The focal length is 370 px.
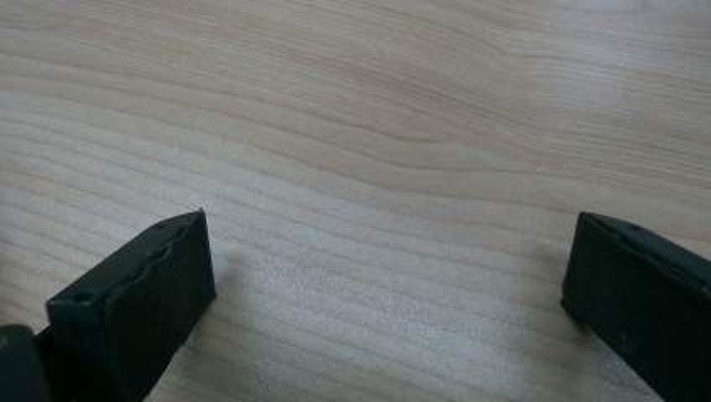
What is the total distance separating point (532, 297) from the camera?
3.73 inches

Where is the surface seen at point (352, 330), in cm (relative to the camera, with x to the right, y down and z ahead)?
(0.0, 3.3, 9.1)

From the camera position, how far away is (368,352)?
89 millimetres

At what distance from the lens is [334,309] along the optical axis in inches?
3.67

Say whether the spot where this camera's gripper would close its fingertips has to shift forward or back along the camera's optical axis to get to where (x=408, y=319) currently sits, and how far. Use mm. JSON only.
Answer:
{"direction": "back", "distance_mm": 20}

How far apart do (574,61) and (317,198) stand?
0.357 ft

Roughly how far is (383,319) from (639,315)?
2.07 inches

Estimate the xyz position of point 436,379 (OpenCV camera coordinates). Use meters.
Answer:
(0.019, 0.042, 0.086)

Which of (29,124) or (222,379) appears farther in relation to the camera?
(29,124)

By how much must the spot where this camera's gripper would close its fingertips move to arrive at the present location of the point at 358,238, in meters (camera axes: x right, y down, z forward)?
(-0.008, 0.004, -0.010)

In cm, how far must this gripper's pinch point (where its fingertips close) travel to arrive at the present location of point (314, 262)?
2.6

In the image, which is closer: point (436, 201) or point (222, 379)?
point (222, 379)

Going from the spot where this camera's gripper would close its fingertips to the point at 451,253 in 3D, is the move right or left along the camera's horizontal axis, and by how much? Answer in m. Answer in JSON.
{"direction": "right", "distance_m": 0.018}

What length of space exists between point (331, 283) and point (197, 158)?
0.194 feet

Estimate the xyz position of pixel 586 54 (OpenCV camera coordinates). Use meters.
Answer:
(0.087, -0.055, 0.136)

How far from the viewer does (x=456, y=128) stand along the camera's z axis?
12.0 cm

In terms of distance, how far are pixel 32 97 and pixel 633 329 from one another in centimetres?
18.5

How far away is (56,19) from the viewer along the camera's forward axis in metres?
0.15

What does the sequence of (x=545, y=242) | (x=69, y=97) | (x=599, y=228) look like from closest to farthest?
(x=599, y=228) < (x=545, y=242) < (x=69, y=97)

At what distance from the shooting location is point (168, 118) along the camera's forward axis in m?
0.12

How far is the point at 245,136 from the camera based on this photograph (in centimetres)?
11.9

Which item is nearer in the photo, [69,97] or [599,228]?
[599,228]

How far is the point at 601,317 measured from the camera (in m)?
0.07

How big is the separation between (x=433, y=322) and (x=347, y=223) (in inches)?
1.37

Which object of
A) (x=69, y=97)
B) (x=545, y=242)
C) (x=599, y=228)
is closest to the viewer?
(x=599, y=228)

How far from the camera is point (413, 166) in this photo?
0.371 feet

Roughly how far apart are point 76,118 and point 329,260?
0.332 feet
